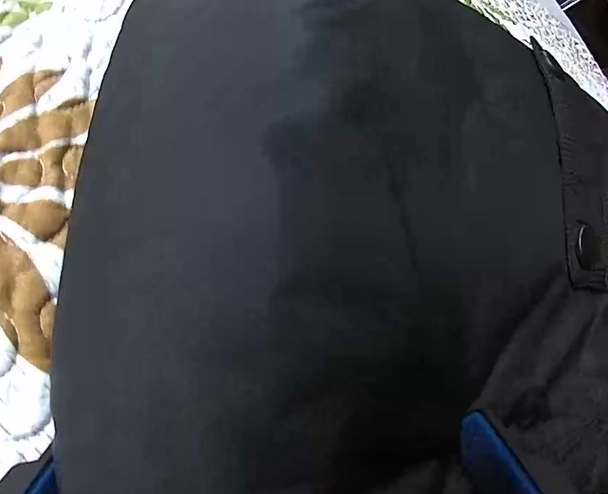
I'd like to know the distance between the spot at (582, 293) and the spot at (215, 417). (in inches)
Roughly 6.0 inches in a straight line.
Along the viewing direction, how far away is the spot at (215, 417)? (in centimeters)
It's 7.7 centimeters away.
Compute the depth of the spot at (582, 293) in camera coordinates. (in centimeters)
Roughly 15.2 centimeters.
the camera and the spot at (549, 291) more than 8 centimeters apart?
yep
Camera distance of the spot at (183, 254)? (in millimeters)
It's 90 millimeters away.
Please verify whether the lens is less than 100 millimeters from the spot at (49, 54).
nope
